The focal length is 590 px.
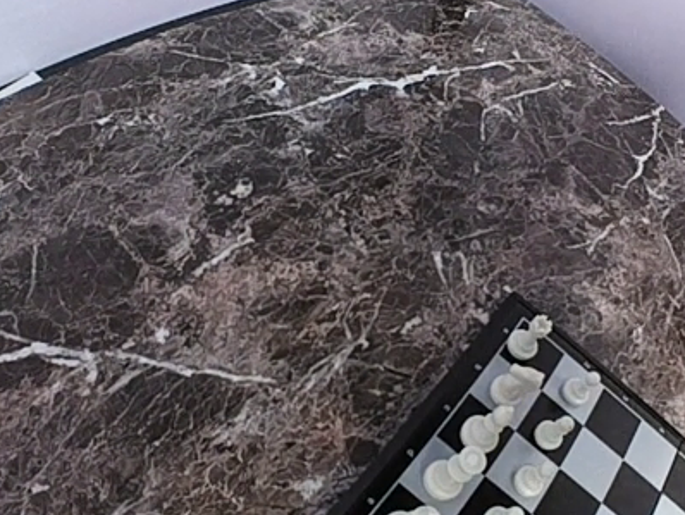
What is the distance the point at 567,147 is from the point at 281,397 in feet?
1.060

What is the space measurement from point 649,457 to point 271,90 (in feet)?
1.152

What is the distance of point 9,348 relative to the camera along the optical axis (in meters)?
0.268

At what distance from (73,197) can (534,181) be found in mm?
322

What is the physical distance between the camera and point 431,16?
53.4cm

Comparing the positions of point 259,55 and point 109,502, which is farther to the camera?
point 259,55

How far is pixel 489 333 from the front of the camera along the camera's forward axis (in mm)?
321

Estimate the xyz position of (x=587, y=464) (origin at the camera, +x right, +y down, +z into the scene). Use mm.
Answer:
(131, 110, 284)

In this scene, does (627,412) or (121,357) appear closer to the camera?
(121,357)

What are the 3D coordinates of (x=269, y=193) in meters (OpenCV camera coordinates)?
(-0.045, -0.039, 0.362)

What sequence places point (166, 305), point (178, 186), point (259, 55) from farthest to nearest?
point (259, 55) > point (178, 186) > point (166, 305)

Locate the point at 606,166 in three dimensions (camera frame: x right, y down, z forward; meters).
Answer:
(0.224, -0.080, 0.465)

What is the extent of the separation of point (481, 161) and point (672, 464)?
0.250 meters

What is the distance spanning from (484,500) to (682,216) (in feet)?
1.105

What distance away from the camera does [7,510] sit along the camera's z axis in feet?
0.737

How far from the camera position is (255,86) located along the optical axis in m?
0.418

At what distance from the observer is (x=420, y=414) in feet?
0.937

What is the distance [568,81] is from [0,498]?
560 millimetres

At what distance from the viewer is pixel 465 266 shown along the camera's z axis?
365 mm

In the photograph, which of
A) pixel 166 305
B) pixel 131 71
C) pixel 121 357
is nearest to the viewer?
pixel 121 357

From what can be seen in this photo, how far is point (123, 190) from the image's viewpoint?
0.340 m

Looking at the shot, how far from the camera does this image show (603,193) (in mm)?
442

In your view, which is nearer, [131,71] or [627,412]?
[627,412]
